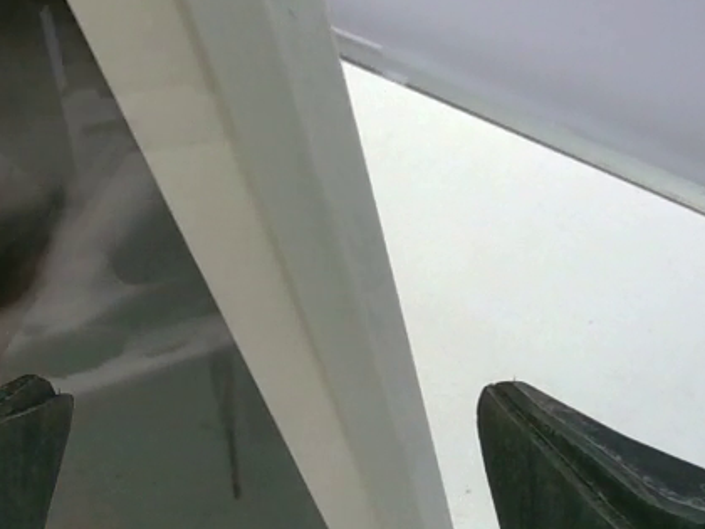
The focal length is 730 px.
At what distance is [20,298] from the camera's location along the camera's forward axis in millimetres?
168

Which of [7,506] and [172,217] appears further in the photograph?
[172,217]

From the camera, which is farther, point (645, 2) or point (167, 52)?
point (645, 2)

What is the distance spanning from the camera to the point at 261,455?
22.2 cm

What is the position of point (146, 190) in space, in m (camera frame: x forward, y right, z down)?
(0.155, -0.044, -0.016)

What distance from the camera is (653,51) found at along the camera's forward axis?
49.3 centimetres

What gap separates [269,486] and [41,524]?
111 mm

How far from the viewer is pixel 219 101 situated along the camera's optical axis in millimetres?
142

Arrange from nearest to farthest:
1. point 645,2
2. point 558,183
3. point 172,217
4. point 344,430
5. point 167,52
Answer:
point 167,52 < point 172,217 < point 344,430 < point 645,2 < point 558,183

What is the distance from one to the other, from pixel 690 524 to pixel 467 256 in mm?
440

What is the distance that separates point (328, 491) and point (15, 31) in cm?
17.0

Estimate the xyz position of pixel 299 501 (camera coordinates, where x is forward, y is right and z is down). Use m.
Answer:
(0.243, -0.018, 0.081)

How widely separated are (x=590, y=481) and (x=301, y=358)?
0.339ft

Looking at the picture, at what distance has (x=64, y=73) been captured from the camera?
13.6 cm

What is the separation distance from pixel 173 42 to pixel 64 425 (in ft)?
0.27

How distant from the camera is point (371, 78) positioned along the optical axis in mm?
702

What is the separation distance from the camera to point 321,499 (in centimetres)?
24.3

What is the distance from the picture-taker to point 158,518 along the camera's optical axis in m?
0.24

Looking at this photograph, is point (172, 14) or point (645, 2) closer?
point (172, 14)

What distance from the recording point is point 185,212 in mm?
159

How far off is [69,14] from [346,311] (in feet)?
0.30

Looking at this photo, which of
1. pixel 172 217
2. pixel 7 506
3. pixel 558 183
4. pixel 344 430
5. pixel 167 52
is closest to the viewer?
pixel 7 506

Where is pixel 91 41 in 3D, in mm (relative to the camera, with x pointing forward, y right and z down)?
(132, -48, -41)
